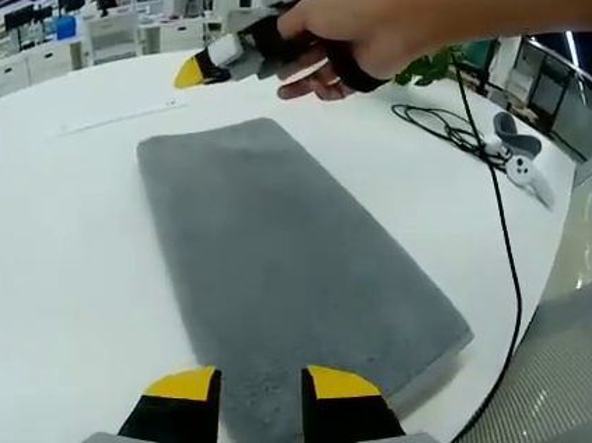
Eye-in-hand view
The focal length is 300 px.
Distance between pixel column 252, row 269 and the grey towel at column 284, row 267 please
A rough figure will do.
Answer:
25 mm
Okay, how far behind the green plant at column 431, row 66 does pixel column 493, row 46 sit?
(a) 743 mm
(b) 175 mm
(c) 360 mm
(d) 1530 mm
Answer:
a
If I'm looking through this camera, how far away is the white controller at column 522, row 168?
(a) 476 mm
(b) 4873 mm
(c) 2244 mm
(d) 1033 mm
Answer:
a
